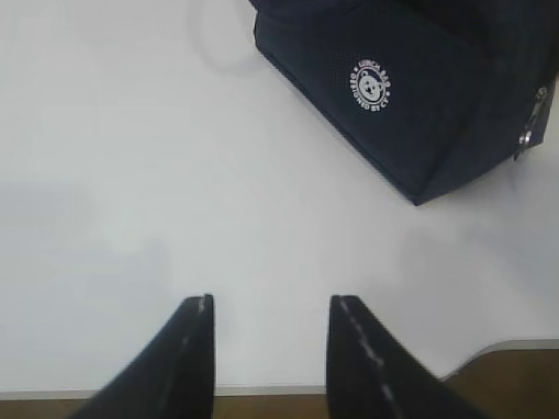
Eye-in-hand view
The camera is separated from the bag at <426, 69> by 29.1 cm.
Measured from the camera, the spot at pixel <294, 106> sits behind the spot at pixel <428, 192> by 7.1 cm.
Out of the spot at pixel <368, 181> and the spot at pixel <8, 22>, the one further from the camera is the spot at pixel <8, 22>.
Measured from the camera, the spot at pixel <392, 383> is 8.3 cm away.
